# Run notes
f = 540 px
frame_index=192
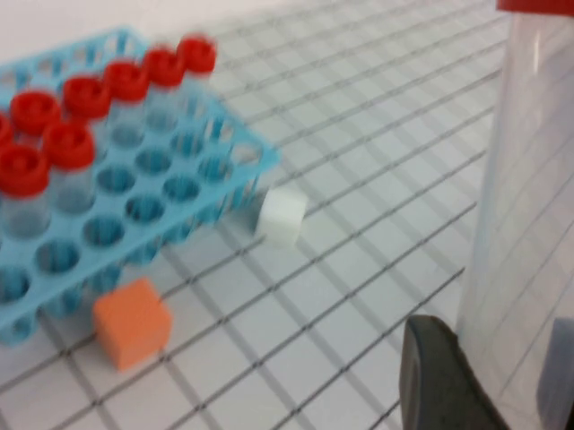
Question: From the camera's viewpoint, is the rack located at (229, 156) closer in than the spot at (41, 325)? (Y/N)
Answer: N

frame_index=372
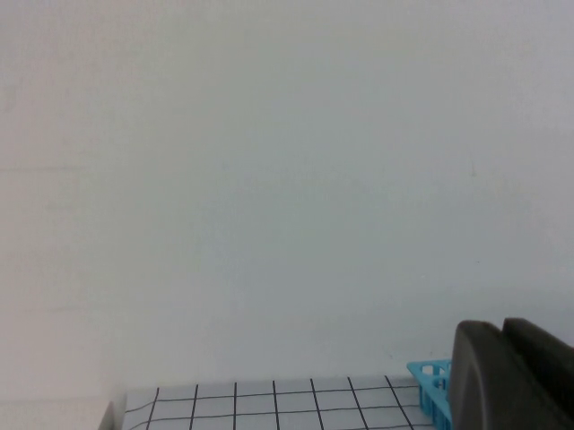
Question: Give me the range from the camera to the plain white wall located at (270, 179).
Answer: 61.7 cm

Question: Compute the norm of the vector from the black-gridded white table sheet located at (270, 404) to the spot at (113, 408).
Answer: 19.0 cm

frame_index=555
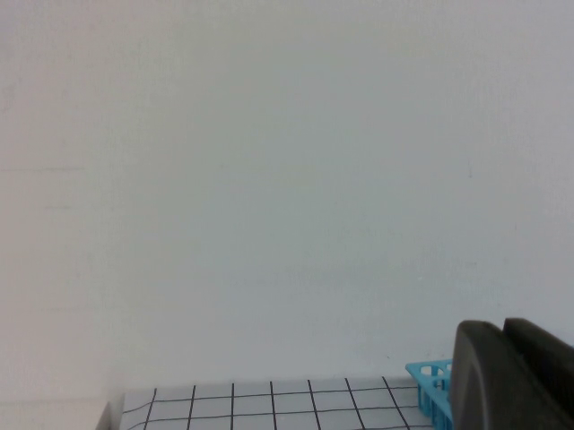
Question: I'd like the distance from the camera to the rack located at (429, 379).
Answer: 59.1 cm

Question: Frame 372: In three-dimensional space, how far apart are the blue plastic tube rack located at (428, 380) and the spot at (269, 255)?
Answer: 22.2 cm

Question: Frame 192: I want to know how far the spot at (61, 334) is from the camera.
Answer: 35.2 cm

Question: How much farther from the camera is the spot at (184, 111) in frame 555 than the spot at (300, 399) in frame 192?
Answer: 23.3 cm

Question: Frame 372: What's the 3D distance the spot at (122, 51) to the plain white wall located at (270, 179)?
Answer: 20.4 cm

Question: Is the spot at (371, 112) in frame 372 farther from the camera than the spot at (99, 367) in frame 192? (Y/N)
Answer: Y

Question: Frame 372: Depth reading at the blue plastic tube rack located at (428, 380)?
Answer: 59.0 cm

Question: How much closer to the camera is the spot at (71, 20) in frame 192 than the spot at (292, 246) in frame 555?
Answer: 13.4 cm

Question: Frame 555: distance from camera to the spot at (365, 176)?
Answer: 62.8 cm

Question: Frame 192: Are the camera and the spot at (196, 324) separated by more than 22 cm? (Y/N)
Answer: Y

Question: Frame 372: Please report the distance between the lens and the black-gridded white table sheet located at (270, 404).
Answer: 62.8 cm

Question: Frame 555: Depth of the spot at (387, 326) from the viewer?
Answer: 67.4 cm

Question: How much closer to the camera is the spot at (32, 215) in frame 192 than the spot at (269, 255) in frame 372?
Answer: 30.8 cm

